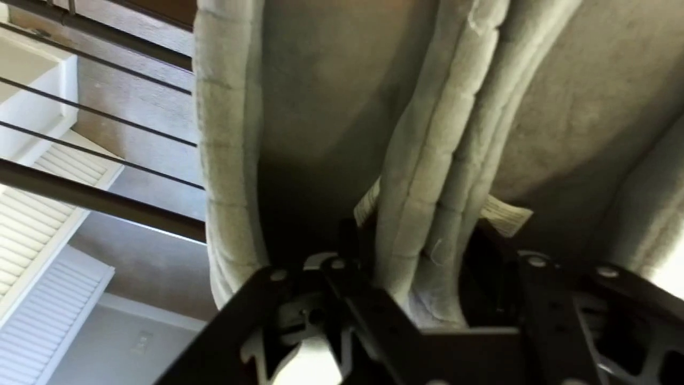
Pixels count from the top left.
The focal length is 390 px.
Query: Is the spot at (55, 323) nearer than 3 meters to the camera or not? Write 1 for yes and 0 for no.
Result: 1
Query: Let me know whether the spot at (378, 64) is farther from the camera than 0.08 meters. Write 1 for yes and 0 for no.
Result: 1
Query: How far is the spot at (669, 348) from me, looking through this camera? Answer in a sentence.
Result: Along the camera's viewing axis, the spot at (669, 348) is 0.096 meters out.
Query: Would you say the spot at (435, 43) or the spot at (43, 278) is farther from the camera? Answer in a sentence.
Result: Of the pair the spot at (435, 43) and the spot at (43, 278), the one farther out is the spot at (43, 278).
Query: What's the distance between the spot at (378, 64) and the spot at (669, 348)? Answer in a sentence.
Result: The distance separating the spot at (378, 64) and the spot at (669, 348) is roughly 0.112 meters.
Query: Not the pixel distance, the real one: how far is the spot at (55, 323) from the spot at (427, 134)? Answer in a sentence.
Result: The spot at (55, 323) and the spot at (427, 134) sit about 2.208 meters from each other.
